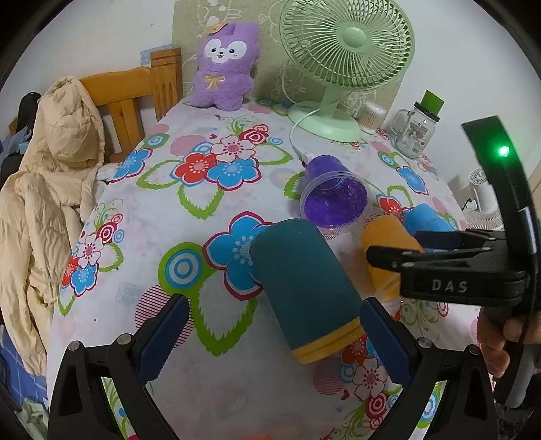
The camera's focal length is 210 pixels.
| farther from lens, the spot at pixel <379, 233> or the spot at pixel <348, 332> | the spot at pixel <379, 233> |
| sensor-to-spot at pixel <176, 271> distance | 18.0cm |
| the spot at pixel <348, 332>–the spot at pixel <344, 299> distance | 2.4cm |
